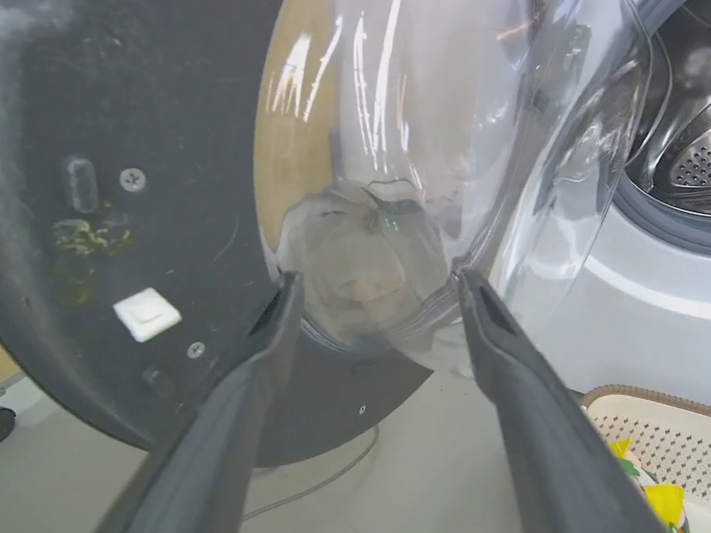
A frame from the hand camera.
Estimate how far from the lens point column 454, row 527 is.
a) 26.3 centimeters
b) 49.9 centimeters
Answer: b) 49.9 centimeters
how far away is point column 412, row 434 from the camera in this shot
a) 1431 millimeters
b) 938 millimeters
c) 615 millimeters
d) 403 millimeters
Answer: c) 615 millimeters
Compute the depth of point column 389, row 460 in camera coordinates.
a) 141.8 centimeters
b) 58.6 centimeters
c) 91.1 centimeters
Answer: b) 58.6 centimeters
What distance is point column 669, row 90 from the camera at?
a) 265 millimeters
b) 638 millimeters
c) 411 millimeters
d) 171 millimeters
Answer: b) 638 millimeters
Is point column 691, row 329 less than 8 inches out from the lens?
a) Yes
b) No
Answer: b) No
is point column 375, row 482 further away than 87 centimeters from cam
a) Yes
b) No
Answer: b) No
